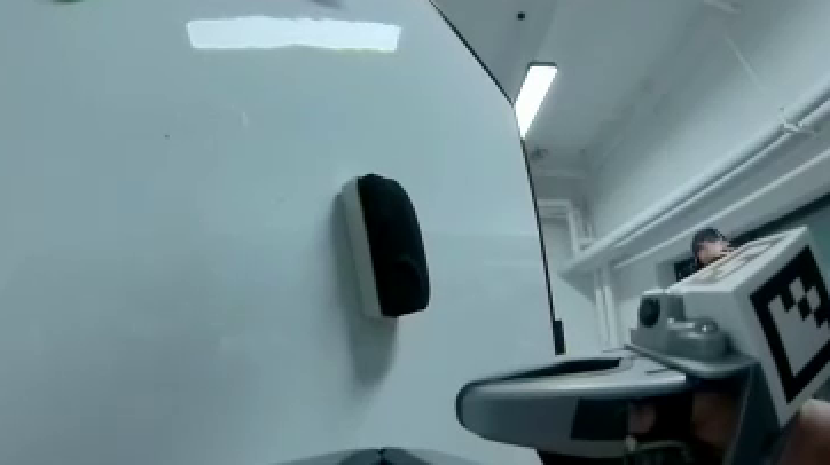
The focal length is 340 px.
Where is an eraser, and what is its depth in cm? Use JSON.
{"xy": [388, 246], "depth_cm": 22.9}
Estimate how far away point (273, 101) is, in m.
0.222
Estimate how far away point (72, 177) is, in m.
0.127
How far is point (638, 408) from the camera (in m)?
0.112
